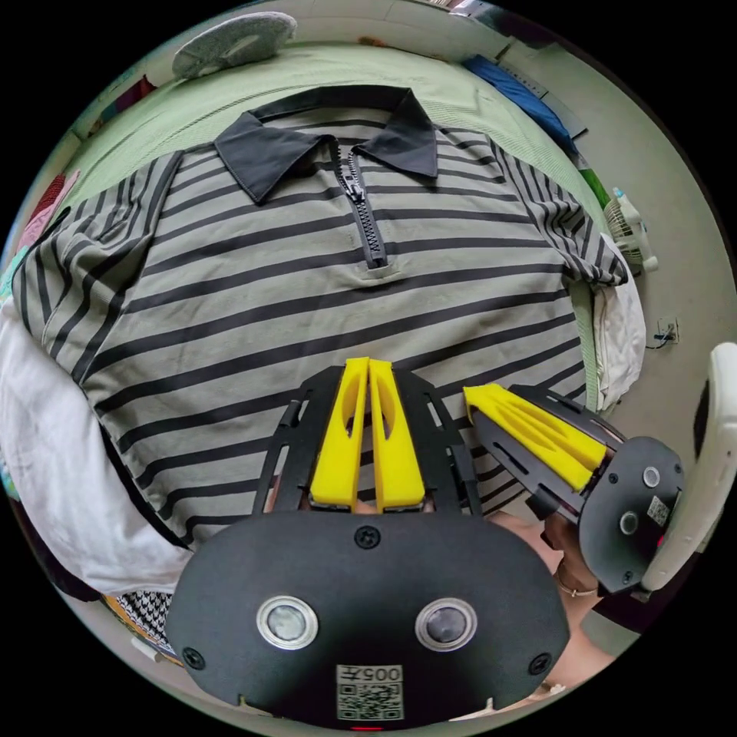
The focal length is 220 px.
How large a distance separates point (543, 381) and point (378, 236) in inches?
10.48

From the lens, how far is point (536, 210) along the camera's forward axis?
0.694 ft

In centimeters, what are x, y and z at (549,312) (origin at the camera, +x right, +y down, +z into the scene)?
(23.8, -8.0, 22.6)

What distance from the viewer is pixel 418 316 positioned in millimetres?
200

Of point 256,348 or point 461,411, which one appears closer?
point 256,348

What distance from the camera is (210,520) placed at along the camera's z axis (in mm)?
164

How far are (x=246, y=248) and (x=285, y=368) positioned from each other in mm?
122

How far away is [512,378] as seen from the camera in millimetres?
221

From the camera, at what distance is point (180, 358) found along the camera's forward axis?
5.79 inches

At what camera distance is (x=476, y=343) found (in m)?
0.209

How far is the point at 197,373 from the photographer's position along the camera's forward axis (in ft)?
0.513

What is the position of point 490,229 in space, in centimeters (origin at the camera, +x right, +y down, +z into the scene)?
(14.5, -17.5, 20.8)

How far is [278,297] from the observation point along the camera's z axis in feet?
0.572

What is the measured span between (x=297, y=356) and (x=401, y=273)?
12.5 centimetres

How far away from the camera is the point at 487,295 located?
8.19 inches

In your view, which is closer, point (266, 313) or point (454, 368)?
point (266, 313)

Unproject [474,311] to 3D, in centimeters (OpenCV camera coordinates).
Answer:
(10.6, -6.3, 20.6)

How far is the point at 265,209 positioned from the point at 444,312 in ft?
0.687

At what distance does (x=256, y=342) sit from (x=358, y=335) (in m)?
0.091

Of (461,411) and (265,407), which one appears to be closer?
(265,407)

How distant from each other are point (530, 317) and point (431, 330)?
0.143 metres
